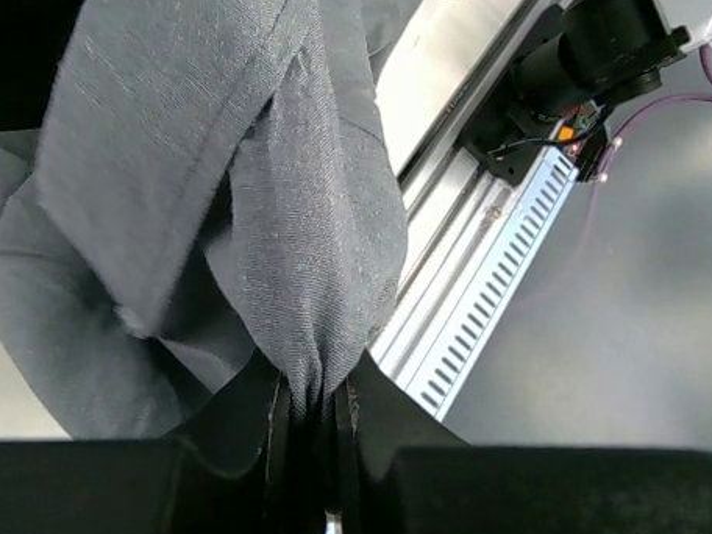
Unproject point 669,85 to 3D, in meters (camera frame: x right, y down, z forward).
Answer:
(0.342, -0.199, 0.672)

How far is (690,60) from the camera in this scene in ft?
2.285

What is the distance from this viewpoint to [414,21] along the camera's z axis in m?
0.519

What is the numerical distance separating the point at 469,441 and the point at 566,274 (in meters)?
0.516

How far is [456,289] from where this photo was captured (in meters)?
0.503

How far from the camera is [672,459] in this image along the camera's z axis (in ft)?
0.115

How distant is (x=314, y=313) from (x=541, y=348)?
1.515ft

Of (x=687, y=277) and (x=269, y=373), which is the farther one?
(x=687, y=277)

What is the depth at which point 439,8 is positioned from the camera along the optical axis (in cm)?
54.8

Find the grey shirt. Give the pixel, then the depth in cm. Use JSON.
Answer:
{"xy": [216, 106], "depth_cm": 11.6}

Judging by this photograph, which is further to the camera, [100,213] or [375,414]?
[100,213]

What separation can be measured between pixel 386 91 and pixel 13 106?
0.926 feet

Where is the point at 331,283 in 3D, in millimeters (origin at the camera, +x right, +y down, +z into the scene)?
(-4, 3, 109)

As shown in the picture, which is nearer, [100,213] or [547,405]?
[100,213]

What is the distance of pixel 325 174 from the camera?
4.44 inches

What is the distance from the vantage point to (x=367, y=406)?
3.62 inches

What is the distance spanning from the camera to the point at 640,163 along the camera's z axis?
630 mm

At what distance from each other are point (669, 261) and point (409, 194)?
30.2 centimetres
